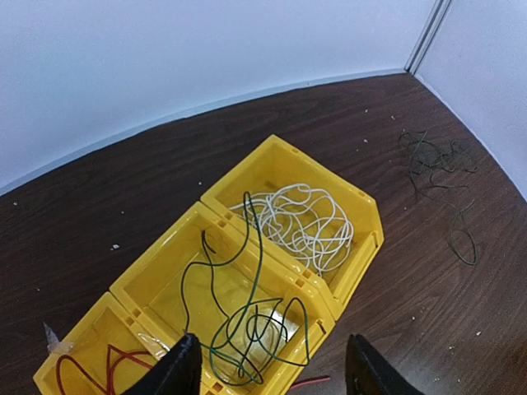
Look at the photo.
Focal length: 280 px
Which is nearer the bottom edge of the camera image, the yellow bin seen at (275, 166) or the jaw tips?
the jaw tips

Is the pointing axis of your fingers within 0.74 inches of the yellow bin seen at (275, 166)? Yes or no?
yes

